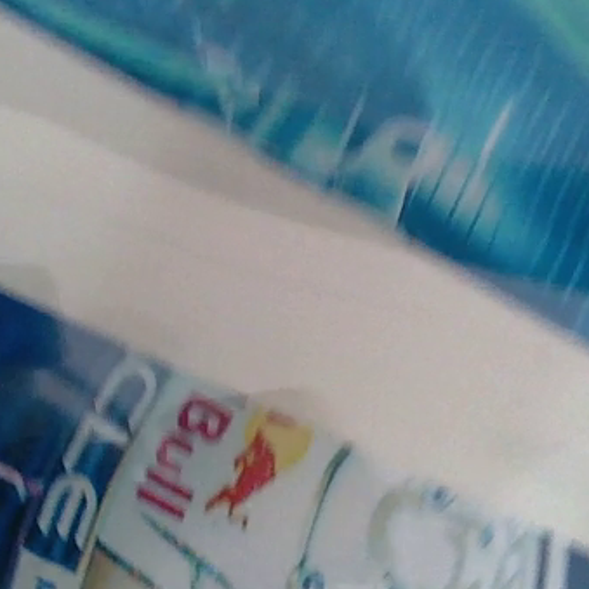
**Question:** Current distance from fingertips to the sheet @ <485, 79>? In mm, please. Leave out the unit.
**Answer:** 134

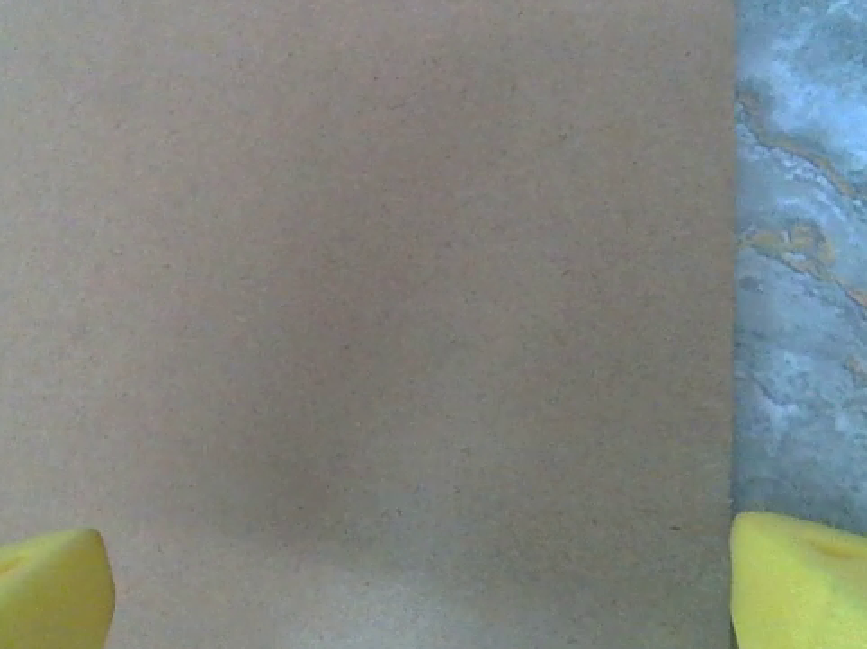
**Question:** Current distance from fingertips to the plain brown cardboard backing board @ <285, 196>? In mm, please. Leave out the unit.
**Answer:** 67

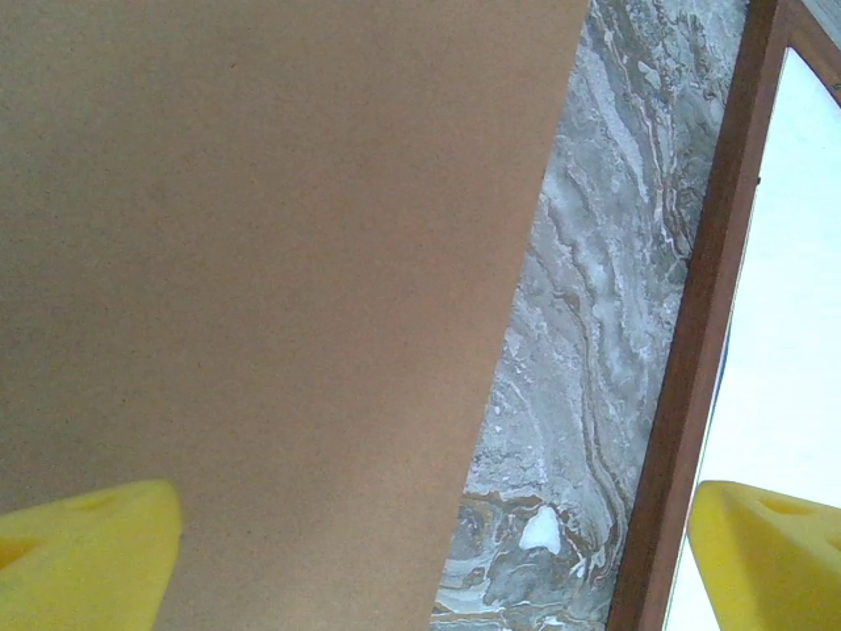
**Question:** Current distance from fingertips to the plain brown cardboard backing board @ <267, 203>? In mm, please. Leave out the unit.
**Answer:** 99

